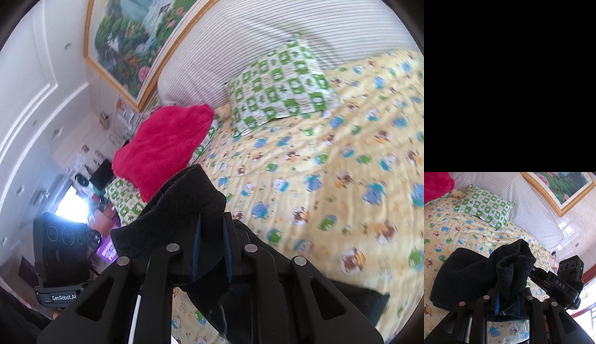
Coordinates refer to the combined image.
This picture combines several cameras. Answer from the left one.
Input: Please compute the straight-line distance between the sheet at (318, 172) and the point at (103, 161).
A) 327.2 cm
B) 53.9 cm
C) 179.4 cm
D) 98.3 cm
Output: A
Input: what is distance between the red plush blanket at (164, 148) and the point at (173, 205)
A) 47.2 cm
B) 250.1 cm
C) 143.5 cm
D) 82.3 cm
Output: A
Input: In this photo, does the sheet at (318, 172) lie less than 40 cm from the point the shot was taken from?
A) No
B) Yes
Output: B
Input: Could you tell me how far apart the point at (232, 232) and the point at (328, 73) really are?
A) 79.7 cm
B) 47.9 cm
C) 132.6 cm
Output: B
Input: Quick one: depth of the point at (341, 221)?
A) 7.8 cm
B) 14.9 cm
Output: B
